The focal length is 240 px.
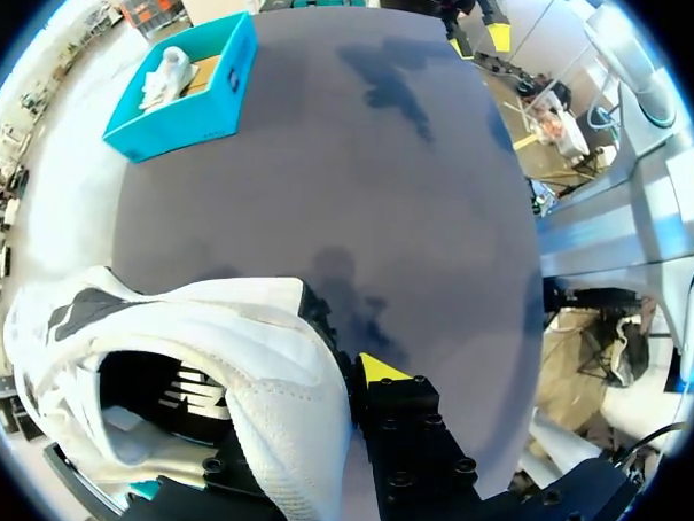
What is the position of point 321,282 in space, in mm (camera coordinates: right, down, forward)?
(-40, 36, 385)

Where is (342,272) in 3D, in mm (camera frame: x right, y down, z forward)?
(-7, 19, 389)

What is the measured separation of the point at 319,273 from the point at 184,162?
0.377 m

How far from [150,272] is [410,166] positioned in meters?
0.547

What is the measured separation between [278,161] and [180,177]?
0.217m

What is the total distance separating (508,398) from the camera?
37.3 cm

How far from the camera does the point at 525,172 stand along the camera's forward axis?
4.340ft

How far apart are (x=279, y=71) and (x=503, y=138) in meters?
0.568

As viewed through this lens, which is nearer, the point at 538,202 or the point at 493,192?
the point at 493,192

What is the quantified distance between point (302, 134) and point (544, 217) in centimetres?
89.1

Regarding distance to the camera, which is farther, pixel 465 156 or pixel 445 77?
pixel 445 77

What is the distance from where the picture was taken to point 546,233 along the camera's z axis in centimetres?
63.7

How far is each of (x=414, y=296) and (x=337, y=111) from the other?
387mm

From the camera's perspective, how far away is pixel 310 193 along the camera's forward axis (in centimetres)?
40.3

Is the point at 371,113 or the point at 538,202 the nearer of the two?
the point at 371,113

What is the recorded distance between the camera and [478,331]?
0.389 m

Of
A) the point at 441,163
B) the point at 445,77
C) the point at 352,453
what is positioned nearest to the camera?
the point at 352,453

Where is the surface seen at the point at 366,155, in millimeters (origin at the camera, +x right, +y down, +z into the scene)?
(37, -194, 418)

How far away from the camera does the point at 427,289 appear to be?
15.48 inches

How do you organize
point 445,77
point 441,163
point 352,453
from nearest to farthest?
point 352,453, point 441,163, point 445,77

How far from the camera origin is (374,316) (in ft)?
1.257

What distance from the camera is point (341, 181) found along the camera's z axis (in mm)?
409

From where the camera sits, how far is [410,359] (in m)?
0.377
